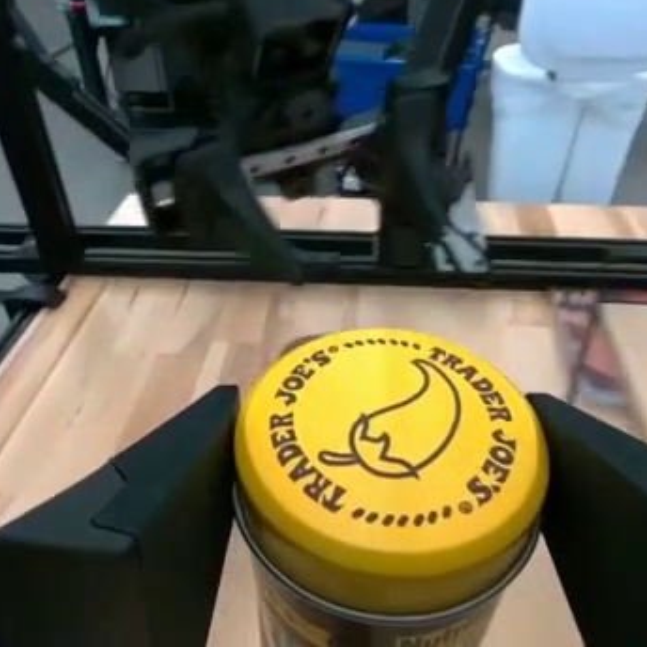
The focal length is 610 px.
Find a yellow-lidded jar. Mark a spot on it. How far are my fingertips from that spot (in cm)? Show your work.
Where the fingertips would meet: pixel (386, 417), depth ~ 10.9 cm
Yellow-lidded jar: pixel (390, 448), depth ~ 8.8 cm
Forward = object depth - fingertip depth = 8.8 - 10.9 = -2.1 cm
Right of the fingertips ~ -0.2 cm
Down from the fingertips ~ 0.1 cm
Total distance = sqrt(forward**2 + right**2 + down**2) = sqrt((-2.1)**2 + (-0.2)**2 + 0.1**2) = 2.1 cm
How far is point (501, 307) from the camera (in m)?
0.591
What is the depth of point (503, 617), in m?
0.357
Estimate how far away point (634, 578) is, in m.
0.073
